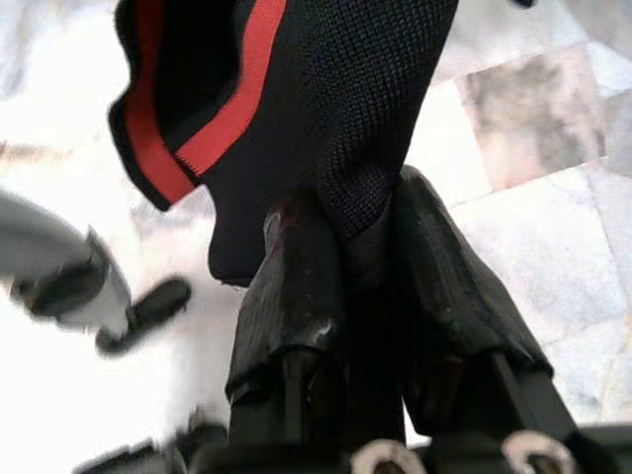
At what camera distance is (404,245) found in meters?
0.065

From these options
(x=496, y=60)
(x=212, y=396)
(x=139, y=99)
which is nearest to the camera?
(x=139, y=99)

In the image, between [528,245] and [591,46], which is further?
[591,46]

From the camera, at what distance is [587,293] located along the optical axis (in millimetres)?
796

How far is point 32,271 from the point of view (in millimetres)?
362

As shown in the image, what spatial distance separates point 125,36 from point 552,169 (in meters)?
0.949

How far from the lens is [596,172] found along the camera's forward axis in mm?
885

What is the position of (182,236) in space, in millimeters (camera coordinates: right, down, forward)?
(-272, 8, 811)

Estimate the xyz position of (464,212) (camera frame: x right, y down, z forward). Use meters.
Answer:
(0.313, -0.042, 0.844)

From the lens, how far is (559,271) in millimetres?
810

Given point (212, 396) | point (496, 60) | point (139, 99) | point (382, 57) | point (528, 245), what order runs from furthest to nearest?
point (496, 60) → point (528, 245) → point (212, 396) → point (139, 99) → point (382, 57)

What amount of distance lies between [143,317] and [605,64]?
46.86 inches

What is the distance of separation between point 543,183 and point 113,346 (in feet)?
3.037

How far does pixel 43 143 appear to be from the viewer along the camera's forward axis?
867 millimetres

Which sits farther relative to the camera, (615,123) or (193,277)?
(615,123)

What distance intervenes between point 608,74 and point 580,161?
0.267m

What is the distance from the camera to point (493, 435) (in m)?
0.066

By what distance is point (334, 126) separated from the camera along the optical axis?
6.9 cm

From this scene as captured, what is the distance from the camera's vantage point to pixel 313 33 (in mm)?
68

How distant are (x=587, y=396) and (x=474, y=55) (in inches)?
30.75

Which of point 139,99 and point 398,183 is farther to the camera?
point 139,99

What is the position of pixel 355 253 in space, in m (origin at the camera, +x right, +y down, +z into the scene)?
(0.007, 0.004, 0.071)

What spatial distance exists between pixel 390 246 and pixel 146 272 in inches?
31.24
